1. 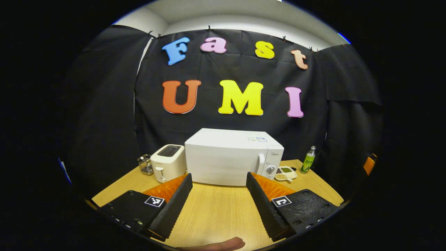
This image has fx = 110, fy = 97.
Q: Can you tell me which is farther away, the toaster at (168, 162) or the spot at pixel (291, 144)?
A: My answer is the spot at pixel (291, 144).
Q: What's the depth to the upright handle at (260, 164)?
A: Roughly 15.5 inches.
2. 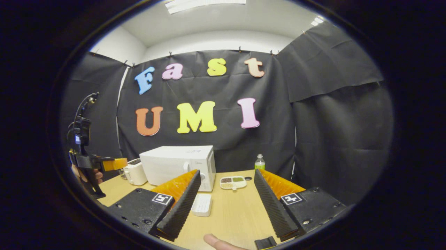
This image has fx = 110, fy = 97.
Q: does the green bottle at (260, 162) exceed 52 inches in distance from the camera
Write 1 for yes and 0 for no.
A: 0
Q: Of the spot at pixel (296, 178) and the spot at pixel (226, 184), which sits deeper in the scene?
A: The spot at pixel (296, 178) is more distant.
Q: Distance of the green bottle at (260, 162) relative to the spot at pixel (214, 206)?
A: I get 14.7 inches.
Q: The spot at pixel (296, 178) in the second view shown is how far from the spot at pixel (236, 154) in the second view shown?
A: Somewhere around 27.8 inches.
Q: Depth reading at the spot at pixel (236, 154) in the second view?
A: Approximately 36.4 inches.
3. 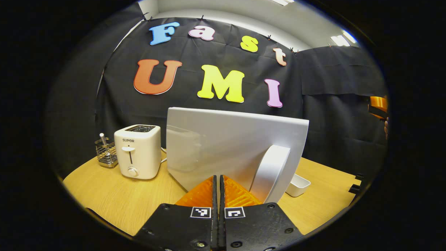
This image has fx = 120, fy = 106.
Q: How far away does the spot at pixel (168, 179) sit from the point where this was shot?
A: It's about 12.1 inches away.
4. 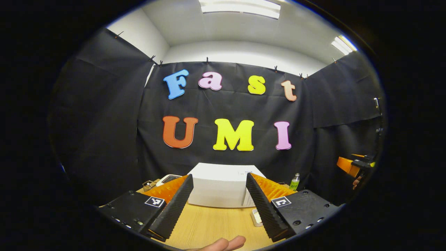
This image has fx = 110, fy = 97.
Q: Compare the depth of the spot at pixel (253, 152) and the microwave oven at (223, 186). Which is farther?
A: The spot at pixel (253, 152) lies farther out.
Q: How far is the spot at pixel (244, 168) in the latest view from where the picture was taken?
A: Close to 27.0 inches.
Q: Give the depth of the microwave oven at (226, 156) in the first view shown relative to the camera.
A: Close to 16.6 inches.
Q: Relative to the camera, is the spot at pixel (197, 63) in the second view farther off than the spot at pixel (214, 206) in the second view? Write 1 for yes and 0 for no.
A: 1
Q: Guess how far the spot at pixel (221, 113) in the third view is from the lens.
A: 6.8 inches.
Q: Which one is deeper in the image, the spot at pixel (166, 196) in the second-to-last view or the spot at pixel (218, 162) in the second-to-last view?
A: The spot at pixel (166, 196) in the second-to-last view sits farther back.
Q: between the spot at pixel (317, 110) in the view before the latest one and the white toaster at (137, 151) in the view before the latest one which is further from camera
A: The spot at pixel (317, 110) in the view before the latest one is further.
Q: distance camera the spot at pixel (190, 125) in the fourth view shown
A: It's about 36.8 inches away.
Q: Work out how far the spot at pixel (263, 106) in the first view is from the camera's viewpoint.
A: 32.1 inches from the camera.
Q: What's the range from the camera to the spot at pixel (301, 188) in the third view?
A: Around 9.3 inches.
